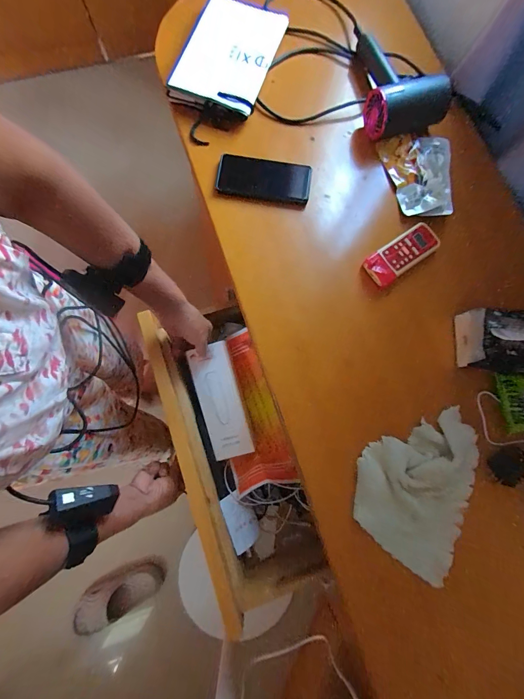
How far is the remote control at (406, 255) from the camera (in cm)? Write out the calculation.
Edge pixels: (369, 277), (432, 230)
Real span across the view ≈ 13.2 cm
Apparent span = sqrt((432 - 369)^2 + (277 - 230)^2) = 79 px
Focal length ≈ 300 px
Depth = focal length * real span / apparent span = 300 * 13.2 / 79 = 50.1 cm
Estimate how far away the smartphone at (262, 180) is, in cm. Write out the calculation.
Edge pixels: (216, 174), (310, 187)
Real span across the view ≈ 16.7 cm
Apparent span = sqrt((310 - 216)^2 + (187 - 174)^2) = 95 px
Depth = focal length * real span / apparent span = 300 * 16.7 / 95 = 52.7 cm
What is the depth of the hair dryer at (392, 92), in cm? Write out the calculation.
Edge pixels: (371, 37), (371, 140)
Real span across the view ≈ 18.6 cm
Apparent span = 140 - 37 = 103 px
Depth = focal length * real span / apparent span = 300 * 18.6 / 103 = 54.2 cm
